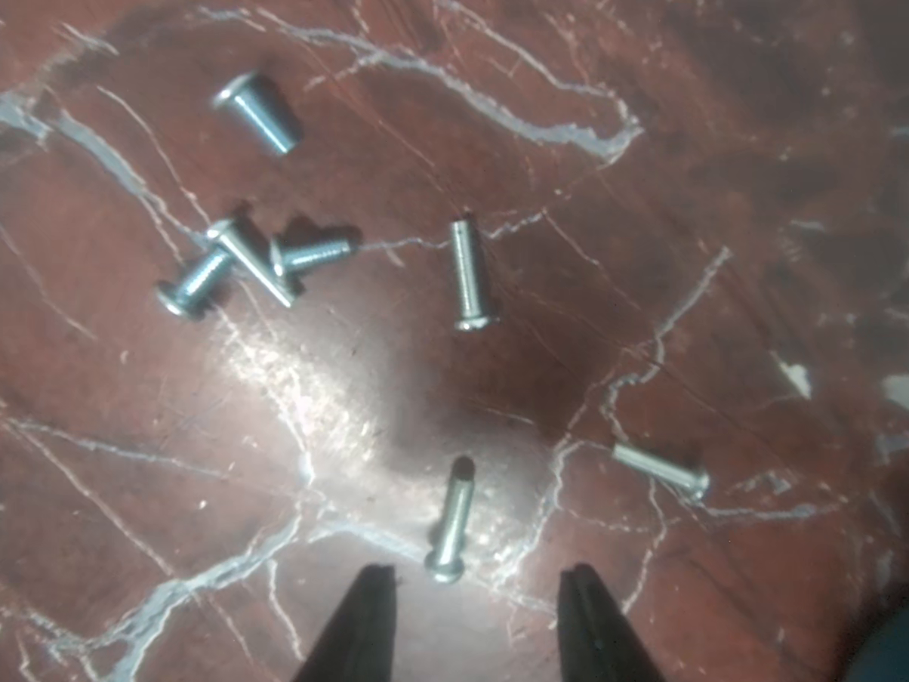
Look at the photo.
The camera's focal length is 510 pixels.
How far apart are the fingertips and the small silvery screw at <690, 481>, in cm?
5.5 centimetres
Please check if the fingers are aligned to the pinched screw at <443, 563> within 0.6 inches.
nope
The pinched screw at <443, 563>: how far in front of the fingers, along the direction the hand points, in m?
0.024 metres
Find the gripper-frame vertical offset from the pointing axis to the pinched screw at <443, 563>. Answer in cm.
down 2.4 centimetres
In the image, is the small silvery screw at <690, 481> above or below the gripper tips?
above
